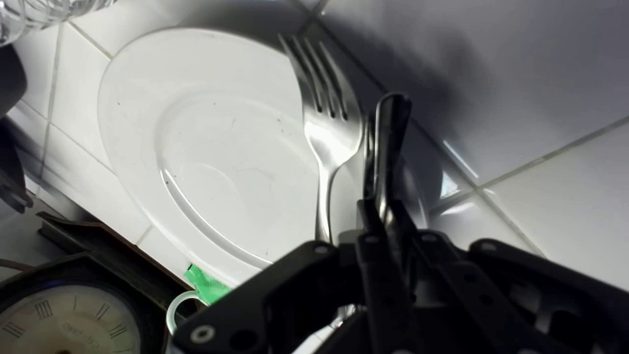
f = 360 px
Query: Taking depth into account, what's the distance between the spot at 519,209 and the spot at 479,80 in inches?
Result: 2.7 inches.
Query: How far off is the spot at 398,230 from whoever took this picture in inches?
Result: 5.6 inches.
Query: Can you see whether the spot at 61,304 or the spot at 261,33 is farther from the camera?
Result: The spot at 61,304.
